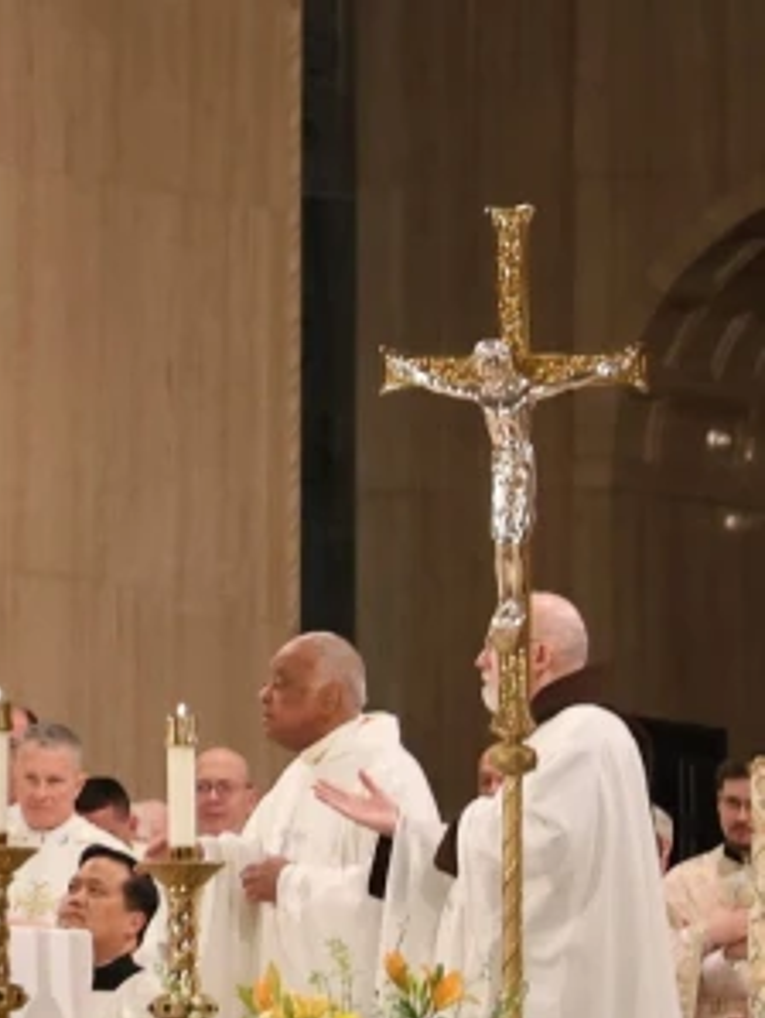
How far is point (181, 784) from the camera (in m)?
17.719
